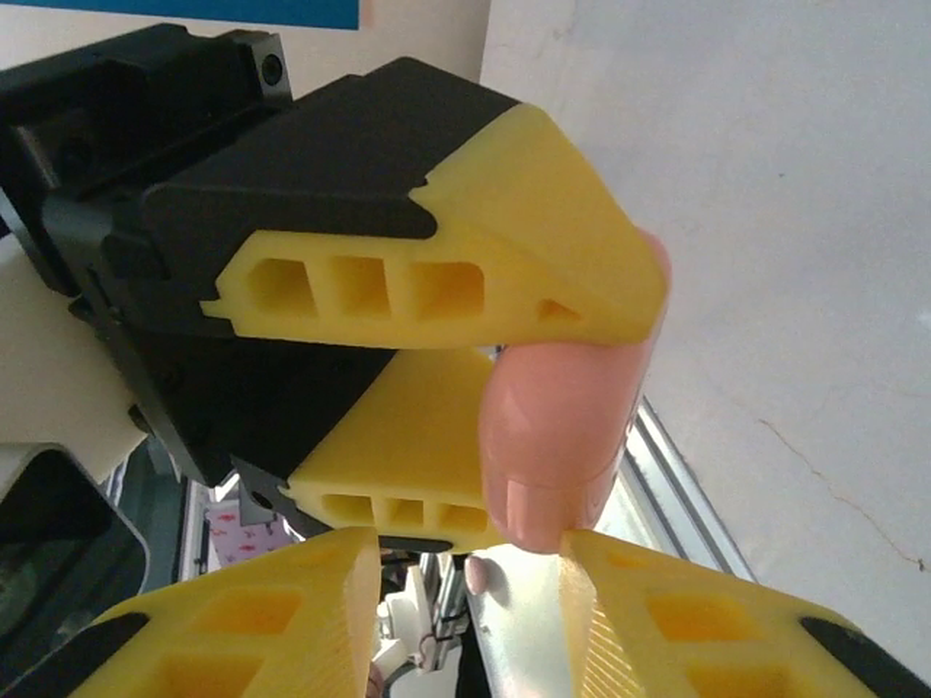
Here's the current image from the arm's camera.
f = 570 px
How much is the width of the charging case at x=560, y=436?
2.2 centimetres
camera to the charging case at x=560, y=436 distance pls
8.1 centimetres
